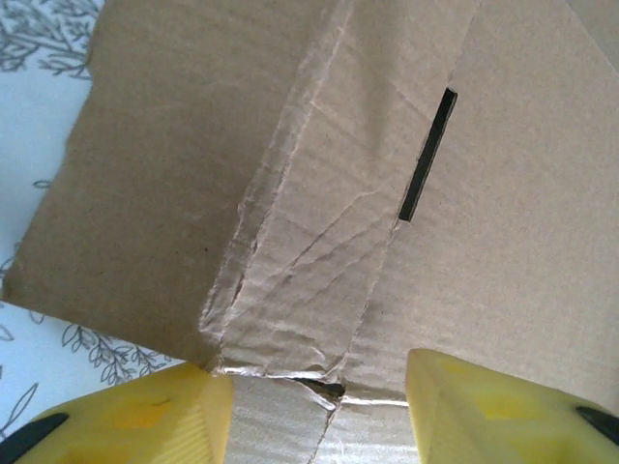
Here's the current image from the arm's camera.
Say how the jaws should travel, in their own frame, to arrive at the cardboard at <256, 137>.
Left: 1.6 cm, up: 5.2 cm, forward: 2.4 cm
